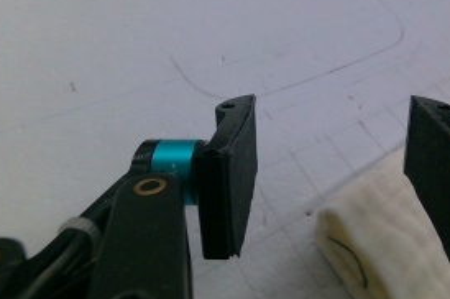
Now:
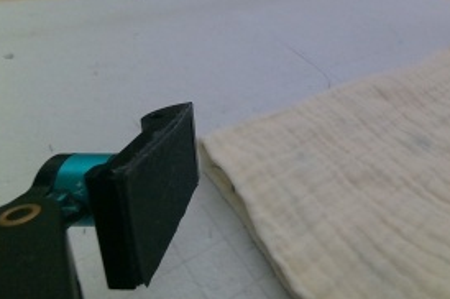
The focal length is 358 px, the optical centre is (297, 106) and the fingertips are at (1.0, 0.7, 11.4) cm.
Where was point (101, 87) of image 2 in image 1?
[131, 10]
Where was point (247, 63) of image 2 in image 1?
out of view
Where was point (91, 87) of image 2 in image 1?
[120, 9]
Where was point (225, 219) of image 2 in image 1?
[285, 206]
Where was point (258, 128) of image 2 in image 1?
[322, 87]
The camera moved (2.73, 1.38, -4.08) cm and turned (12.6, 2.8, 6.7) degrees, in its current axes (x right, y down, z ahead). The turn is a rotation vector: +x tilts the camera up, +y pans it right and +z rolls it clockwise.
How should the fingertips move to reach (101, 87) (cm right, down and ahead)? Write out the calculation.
In image 1: (131, 10)
Lens distortion: small
Without the rotation = (131, 10) rotated by (-12.6, -2.8, -6.7) degrees = (109, 110)
Parallax in y = 110 - 87 = 23 px
Pixels from centre = 110 - 106 = 4 px
Depth = (focal length * move down - pixels from centre * move ahead) / parallax = (358 * 1.38 - 4 * (-4.08)) / 23 = (494.04 - (-16.32)) / 23 = 510.36 / 23 = 22.2 cm
Right of the camera = (x - centre x) * depth / focal length = (101 - 297) * 22.2 / 358 = -12.2 cm
Down from the camera = (y - centre y) * depth / focal length = (87 - 106) * 22.2 / 358 = -1.2 cm
Offset = (right, down, depth) - fingertips = (-12.2, -1.2, 22.2) - (1.0, 0.7, 11.4) = (-13.2, -1.9, 10.8) cm
Between the fingers? no
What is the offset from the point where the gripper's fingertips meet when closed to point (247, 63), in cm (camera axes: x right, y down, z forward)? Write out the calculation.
In image 1: out of view, so can't triangulate
Depth: about 27.9 cm
Right of the camera = (x - centre x) * depth / focal length = (247 - 297) * 27.9 / 358 = -3.9 cm
Down from the camera = (y - centre y) * depth / focal length = (63 - 106) * 27.9 / 358 = -3.4 cm
Offset = (right, down, depth) - fingertips = (-3.9, -3.4, 27.9) - (1.0, 0.7, 11.4) = (-4.9, -4.1, 16.5) cm
Between the fingers? no
